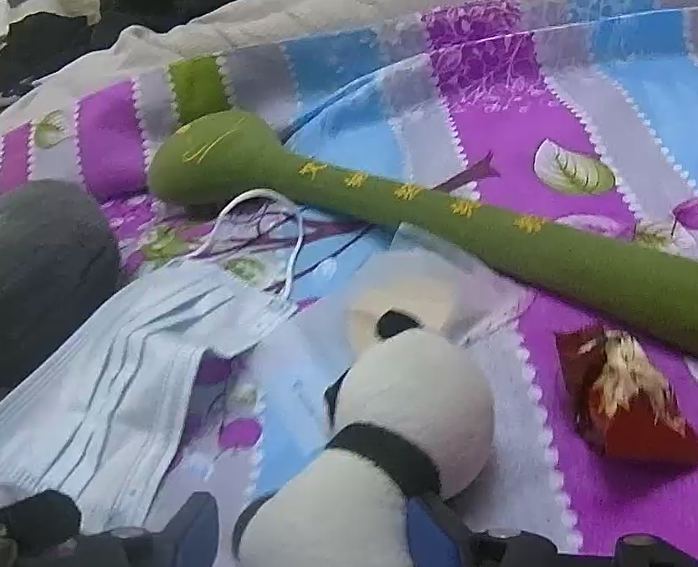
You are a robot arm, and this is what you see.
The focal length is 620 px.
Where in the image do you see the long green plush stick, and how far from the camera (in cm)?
(468, 217), 29 cm
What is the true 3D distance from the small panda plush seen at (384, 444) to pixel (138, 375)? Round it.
That's roughly 14 cm.
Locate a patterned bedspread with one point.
(676, 91)
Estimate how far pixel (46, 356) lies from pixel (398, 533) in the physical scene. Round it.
Around 23 cm, point to point.
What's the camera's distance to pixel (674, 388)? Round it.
I'd estimate 21 cm.
